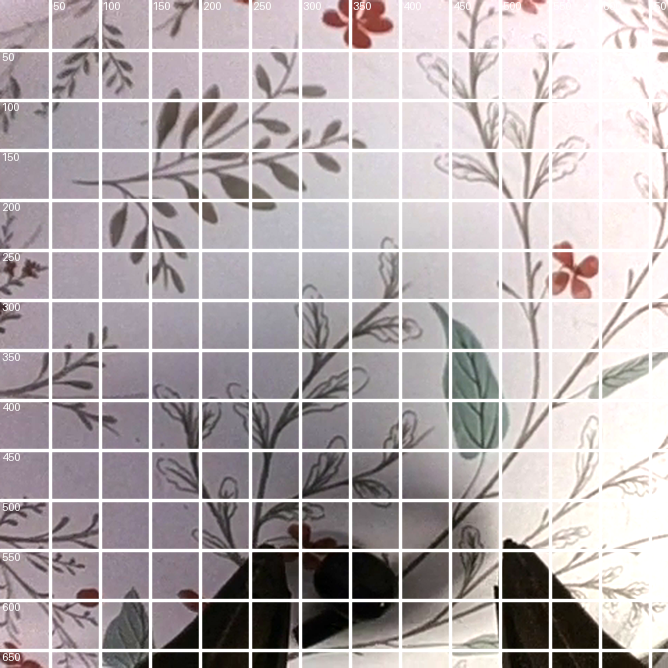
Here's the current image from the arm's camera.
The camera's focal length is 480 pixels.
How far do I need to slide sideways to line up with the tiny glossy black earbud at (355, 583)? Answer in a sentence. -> The sideways correction needed to align the end effector with the tiny glossy black earbud at (355, 583) is 0.3 in left.
